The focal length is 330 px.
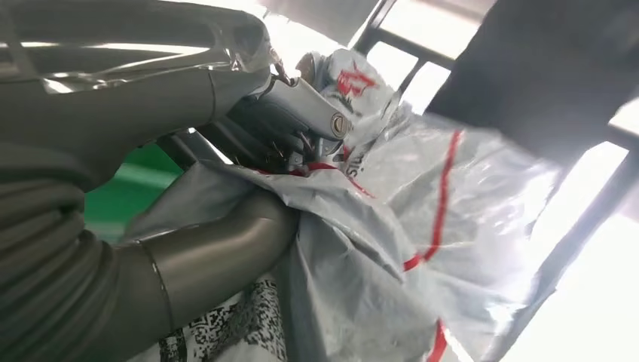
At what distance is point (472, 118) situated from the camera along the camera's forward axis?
30.3cm
